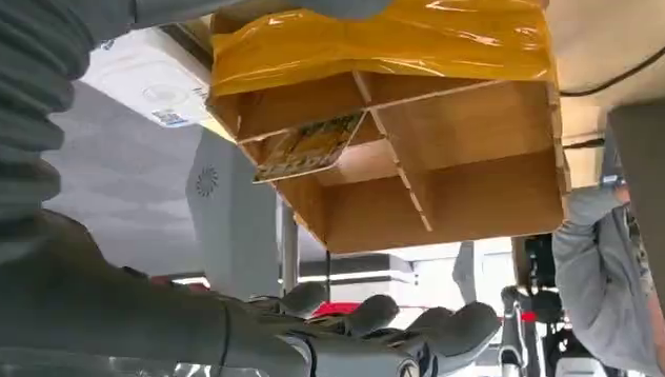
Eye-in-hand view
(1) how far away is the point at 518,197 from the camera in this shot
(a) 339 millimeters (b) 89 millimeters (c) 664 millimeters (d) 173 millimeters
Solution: (a) 339 millimeters
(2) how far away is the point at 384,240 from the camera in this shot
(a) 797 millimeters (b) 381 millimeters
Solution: (b) 381 millimeters
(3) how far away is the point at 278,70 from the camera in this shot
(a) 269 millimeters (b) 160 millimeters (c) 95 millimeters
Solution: (a) 269 millimeters
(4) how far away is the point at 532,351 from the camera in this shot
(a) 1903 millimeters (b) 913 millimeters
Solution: (a) 1903 millimeters
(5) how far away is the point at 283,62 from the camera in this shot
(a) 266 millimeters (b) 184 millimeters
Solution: (a) 266 millimeters
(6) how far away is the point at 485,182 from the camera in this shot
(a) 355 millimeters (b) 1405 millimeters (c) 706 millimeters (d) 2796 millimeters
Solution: (a) 355 millimeters
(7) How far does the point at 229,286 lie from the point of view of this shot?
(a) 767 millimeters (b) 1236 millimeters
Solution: (b) 1236 millimeters
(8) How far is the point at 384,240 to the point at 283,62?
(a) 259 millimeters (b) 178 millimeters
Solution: (b) 178 millimeters
